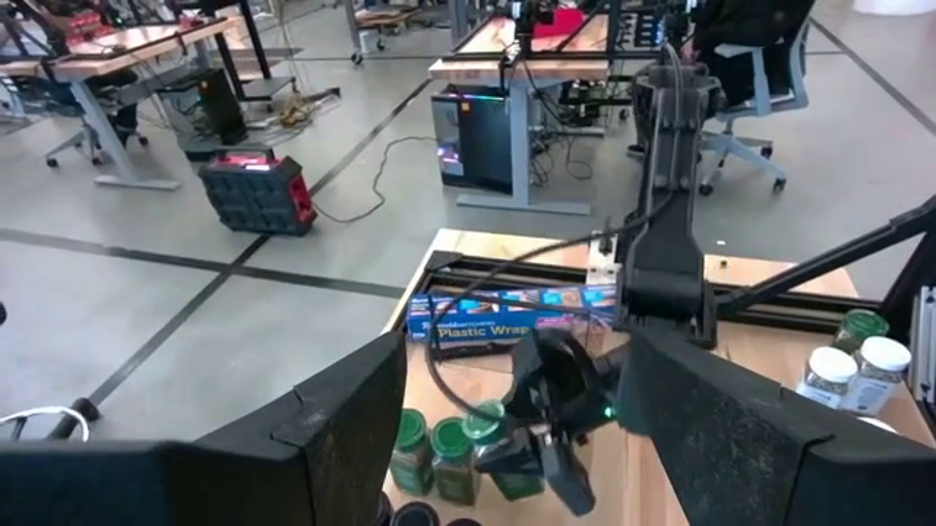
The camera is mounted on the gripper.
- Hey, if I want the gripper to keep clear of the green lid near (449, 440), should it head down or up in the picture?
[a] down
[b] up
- b
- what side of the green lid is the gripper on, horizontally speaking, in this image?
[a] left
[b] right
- b
